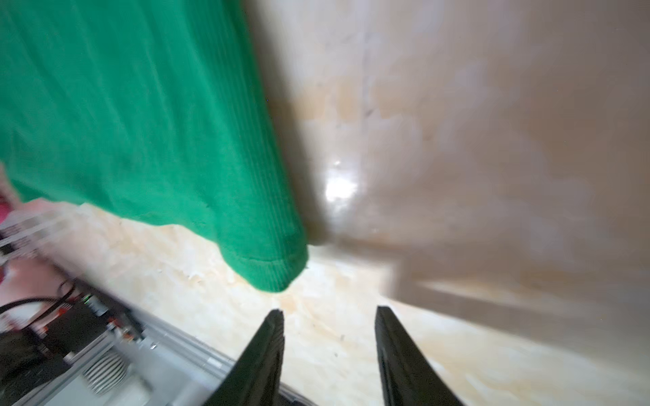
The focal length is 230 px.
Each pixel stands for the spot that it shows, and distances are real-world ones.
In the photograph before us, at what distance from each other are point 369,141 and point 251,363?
7.3cm

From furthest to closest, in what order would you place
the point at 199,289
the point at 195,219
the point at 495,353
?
1. the point at 199,289
2. the point at 195,219
3. the point at 495,353

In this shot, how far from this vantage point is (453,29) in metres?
0.055

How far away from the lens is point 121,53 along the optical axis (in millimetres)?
89

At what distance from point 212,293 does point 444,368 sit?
0.569 ft

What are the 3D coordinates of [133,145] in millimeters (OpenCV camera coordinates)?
(-94, -24, 110)

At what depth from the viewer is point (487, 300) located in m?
0.082

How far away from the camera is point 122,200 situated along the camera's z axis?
14.1 centimetres

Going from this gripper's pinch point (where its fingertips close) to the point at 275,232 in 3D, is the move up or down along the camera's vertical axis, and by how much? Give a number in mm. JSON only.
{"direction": "up", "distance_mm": 37}

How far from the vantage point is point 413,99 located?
65 mm

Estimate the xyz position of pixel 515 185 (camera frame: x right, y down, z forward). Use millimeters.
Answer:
(52, -3, 63)

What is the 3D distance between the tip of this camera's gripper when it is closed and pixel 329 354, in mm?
71

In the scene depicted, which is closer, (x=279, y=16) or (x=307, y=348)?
(x=279, y=16)

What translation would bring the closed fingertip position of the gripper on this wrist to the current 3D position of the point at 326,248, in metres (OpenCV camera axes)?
(0.000, -0.028, 0.013)

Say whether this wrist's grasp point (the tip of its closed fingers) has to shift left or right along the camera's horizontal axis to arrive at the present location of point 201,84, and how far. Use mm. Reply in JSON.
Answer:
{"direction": "left", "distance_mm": 42}

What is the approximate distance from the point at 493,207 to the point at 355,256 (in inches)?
2.14

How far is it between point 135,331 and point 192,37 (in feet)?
1.567

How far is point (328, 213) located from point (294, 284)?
5.6 cm

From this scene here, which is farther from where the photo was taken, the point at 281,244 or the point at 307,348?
the point at 307,348

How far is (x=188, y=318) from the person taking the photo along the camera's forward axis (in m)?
0.249

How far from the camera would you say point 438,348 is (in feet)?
0.340

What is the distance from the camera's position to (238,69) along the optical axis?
0.076 metres

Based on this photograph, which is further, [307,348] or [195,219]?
[307,348]

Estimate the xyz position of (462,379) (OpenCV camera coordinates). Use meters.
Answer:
(0.062, 0.078, 0.105)

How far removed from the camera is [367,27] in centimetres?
6.2

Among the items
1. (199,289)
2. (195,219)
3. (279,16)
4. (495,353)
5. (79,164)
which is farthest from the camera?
(199,289)
